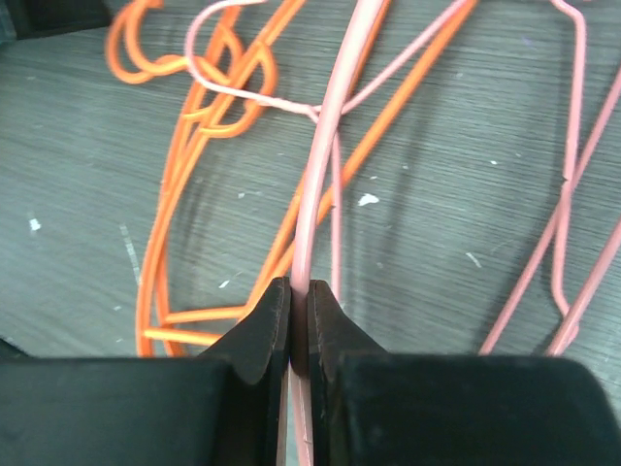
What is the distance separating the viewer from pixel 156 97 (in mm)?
302

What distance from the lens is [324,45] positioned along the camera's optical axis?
0.255 m

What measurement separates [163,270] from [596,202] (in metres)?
0.241

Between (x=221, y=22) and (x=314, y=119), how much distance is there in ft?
0.298

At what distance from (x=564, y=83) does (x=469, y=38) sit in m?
0.053

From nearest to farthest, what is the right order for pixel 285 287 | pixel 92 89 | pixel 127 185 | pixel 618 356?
pixel 285 287 → pixel 618 356 → pixel 127 185 → pixel 92 89

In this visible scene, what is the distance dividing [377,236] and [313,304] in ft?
0.415

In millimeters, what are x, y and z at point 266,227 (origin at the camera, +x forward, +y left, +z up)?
(260, 27, 3)

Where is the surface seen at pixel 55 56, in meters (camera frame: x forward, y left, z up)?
(0.346, 0.213, 0.147)

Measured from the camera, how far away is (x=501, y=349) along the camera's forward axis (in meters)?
0.207

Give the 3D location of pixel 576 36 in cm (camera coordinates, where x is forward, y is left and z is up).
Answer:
(20.3, -12.9, 9.5)

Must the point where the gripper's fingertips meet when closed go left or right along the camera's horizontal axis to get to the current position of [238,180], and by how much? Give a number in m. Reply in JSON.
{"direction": "left", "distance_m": 0.042}

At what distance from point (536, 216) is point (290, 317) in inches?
6.02

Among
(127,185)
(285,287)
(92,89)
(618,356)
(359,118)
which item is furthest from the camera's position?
(92,89)

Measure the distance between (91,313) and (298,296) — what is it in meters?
0.248

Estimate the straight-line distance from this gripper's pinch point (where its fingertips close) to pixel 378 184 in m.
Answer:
0.107

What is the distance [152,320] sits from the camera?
0.932ft

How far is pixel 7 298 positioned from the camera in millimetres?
345

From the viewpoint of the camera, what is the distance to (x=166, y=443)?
0.099 feet

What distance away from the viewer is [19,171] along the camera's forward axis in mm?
352

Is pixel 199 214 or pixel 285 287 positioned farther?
pixel 199 214

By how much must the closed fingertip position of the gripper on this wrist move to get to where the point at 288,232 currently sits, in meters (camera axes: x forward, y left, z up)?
(0.098, 0.008, 0.020)

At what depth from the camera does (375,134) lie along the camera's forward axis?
0.766ft

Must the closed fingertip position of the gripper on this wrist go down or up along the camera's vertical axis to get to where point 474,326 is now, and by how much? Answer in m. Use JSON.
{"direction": "down", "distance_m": 0.028}

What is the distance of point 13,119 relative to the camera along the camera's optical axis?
360mm

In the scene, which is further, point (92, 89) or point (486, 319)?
point (92, 89)
